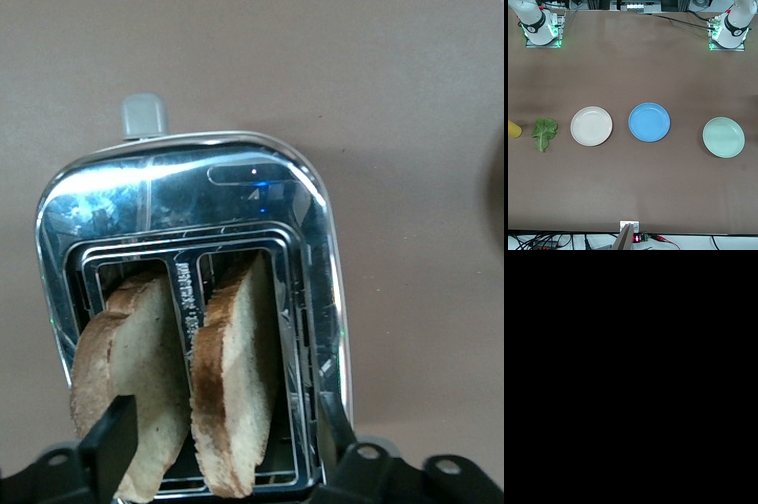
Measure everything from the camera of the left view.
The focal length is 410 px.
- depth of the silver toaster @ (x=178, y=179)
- Depth: 187 mm.
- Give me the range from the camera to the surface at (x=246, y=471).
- The surface at (x=246, y=471) sits about 190 mm away.
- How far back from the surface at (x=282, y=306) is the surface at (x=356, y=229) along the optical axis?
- Close to 169 mm.
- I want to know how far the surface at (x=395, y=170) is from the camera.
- Roughly 358 mm from the viewpoint.
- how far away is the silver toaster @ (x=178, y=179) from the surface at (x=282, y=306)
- Approximately 79 mm.
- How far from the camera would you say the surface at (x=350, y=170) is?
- Maybe 360 mm.
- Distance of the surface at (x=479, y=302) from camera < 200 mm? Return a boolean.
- False
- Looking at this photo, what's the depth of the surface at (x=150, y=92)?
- 353 mm, roughly.
